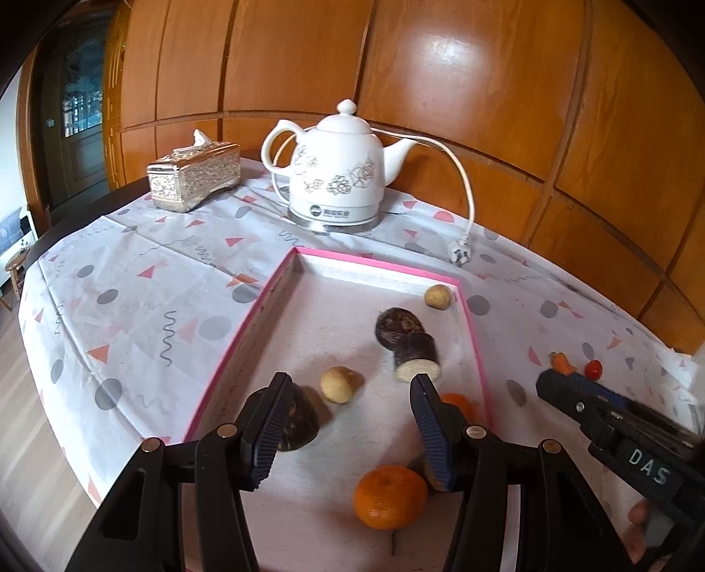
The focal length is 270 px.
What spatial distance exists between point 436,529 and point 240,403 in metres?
0.158

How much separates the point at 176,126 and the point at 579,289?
113.3 centimetres

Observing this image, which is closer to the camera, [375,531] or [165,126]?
[375,531]

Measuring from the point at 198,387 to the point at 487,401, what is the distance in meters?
0.215

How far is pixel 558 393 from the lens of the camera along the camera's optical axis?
4.29 inches

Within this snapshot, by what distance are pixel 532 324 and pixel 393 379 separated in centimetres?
22.4

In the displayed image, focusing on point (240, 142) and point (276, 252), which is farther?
point (240, 142)

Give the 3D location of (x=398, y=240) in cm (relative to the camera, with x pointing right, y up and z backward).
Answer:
(7.1, 9.7, -38.3)

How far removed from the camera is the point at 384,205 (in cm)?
46.3

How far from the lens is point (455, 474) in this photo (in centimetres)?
5.9

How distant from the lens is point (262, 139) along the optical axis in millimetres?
523

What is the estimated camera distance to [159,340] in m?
0.199

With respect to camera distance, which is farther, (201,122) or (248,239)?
(201,122)

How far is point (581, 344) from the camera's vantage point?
0.959ft

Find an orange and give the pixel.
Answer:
(458,403)

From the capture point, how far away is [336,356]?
217 millimetres

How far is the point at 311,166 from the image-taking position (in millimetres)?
329

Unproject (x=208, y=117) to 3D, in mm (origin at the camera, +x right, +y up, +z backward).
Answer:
(-382, 512, -522)
